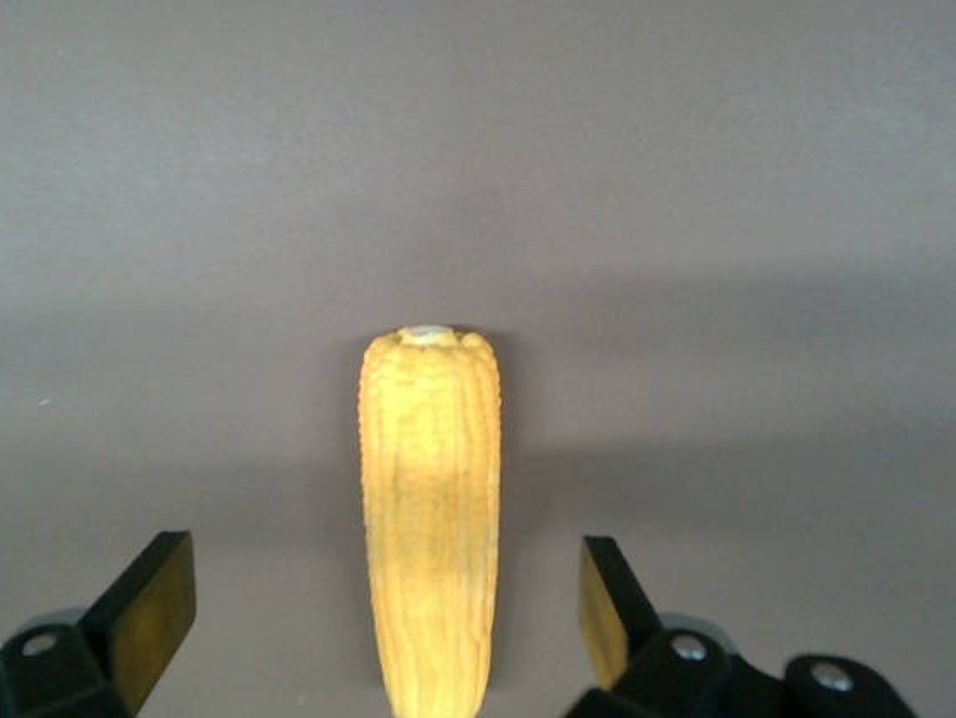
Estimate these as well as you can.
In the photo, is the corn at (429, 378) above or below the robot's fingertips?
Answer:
above
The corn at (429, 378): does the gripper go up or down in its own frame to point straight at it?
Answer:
up
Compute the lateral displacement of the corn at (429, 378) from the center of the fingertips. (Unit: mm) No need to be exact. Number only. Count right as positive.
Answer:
9
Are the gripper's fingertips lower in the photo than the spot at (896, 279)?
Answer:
yes
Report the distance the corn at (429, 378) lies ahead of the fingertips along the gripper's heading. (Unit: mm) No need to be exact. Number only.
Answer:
61
